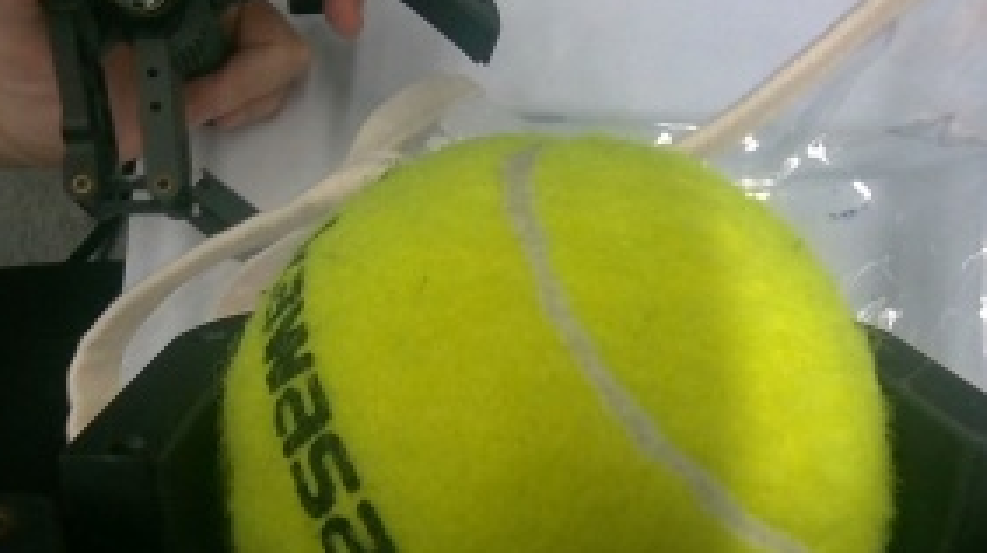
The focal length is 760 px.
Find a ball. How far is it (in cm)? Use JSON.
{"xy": [558, 456], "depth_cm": 6.2}
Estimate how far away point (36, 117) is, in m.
0.265
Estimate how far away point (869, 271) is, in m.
0.308
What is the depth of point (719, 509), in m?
0.063
